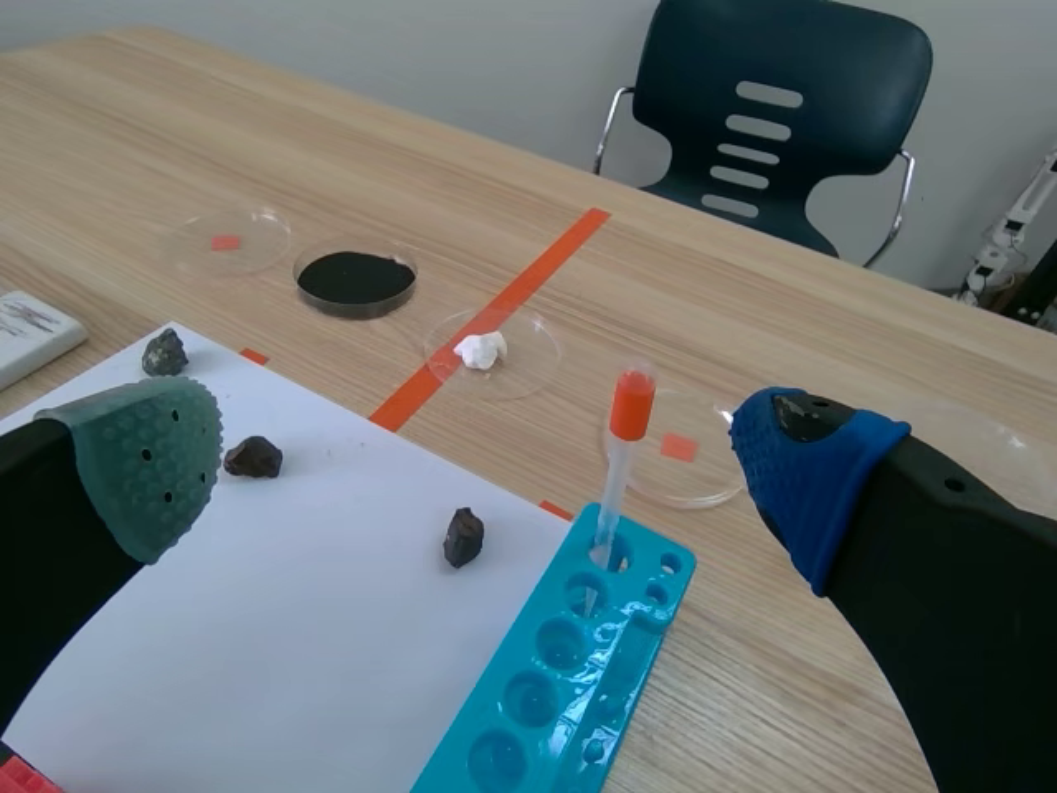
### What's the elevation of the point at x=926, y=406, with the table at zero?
Its height is 0.0 inches.

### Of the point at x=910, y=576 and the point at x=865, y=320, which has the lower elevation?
The point at x=865, y=320 is lower.

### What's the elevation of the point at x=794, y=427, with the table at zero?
Its height is 8.8 inches.

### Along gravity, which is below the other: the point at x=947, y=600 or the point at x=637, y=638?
It's the point at x=637, y=638.

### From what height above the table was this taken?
The camera is at 11.5 inches.

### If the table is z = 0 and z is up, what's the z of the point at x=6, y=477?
It's 9.0 inches up.

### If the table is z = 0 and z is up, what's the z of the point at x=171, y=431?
It's 8.4 inches up.

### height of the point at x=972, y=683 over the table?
Its height is 8.9 inches.

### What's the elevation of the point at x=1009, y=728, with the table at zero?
It's 9.0 inches up.

